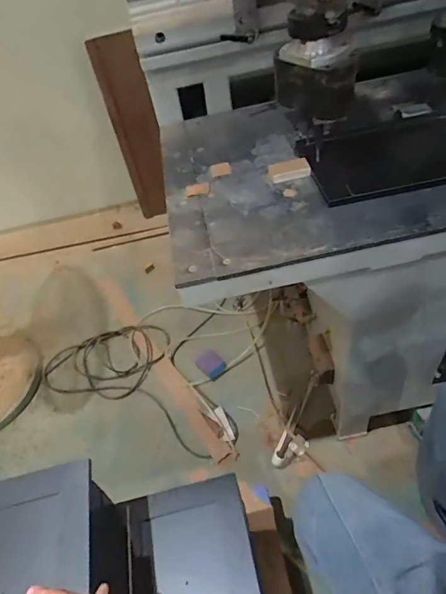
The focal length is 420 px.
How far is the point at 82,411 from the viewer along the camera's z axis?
1.36 m

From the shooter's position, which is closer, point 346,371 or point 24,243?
point 346,371

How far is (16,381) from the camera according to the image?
4.548 ft

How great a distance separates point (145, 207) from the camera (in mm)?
2096

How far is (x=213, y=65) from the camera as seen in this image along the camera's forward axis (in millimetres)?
918

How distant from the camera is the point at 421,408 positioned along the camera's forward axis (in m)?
1.13

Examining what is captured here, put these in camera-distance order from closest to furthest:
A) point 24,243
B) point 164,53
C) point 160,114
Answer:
point 164,53, point 160,114, point 24,243

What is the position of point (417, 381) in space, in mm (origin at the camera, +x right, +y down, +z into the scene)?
(466, 202, 1010)

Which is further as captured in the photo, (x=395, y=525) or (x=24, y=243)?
(x=24, y=243)

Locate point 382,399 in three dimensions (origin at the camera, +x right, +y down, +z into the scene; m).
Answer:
(0.399, 0.257, 1.051)

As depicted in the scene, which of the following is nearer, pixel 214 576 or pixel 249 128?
pixel 214 576

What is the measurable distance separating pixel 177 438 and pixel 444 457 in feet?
2.46

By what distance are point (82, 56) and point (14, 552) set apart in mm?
1894

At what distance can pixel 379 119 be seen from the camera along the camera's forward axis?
83.3 centimetres

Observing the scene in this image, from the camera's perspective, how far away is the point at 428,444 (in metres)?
0.84

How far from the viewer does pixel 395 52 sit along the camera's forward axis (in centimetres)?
99.4

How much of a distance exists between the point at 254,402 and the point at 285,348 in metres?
0.23

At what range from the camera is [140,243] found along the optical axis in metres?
1.89

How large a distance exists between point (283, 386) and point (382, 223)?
81.6 cm

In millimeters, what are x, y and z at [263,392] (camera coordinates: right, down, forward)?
(128, 300, 1326)

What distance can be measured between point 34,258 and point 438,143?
171.4 centimetres

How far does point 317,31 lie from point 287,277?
0.34m

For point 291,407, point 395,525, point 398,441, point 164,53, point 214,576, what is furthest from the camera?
point 291,407
